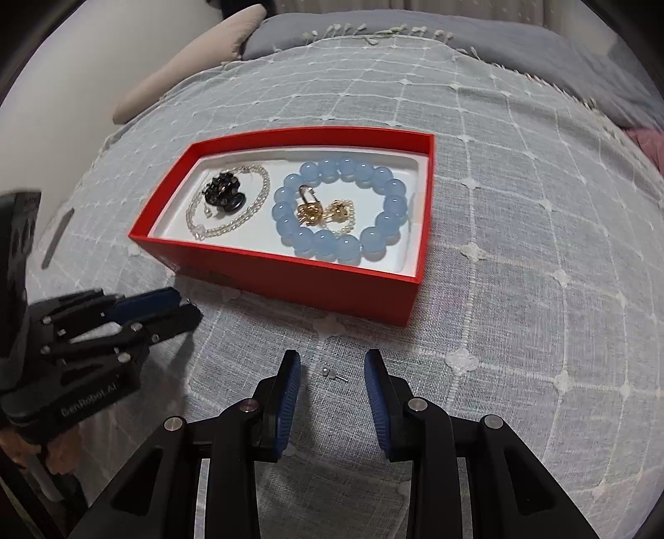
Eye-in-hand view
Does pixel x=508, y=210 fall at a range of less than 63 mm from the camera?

No

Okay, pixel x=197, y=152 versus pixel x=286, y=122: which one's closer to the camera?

Should be pixel x=197, y=152.

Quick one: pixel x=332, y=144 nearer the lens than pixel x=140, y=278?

Yes

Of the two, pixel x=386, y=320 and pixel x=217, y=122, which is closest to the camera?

Pretty sure it's pixel x=386, y=320.

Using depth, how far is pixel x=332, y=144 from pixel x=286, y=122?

My estimate is 156 mm.

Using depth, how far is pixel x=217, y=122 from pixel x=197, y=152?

Approximately 207 mm.

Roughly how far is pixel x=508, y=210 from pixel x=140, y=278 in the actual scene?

I get 311 mm.

